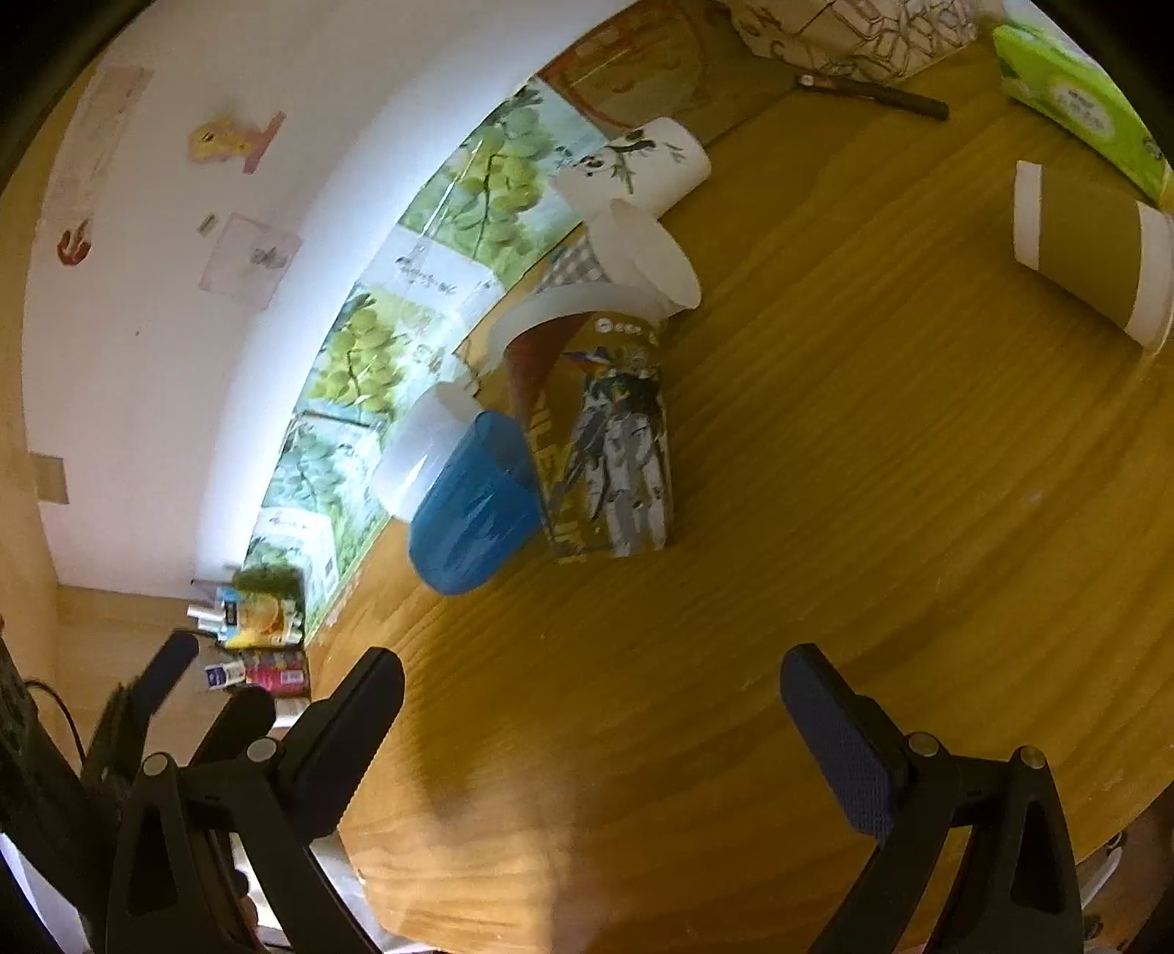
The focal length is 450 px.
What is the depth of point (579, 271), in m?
0.195
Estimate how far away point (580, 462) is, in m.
0.179
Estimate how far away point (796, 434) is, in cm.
18.7
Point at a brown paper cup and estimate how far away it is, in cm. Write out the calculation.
Pixel: (585, 372)
Edges: (527, 443), (666, 425)
Apparent size = √((666 - 527)² + (443 - 425)²) = 140 px
True size ≈ 6.0 cm
Distance = focal length × true size / apparent size = 450 × 6.0 / 140 = 19.3 cm
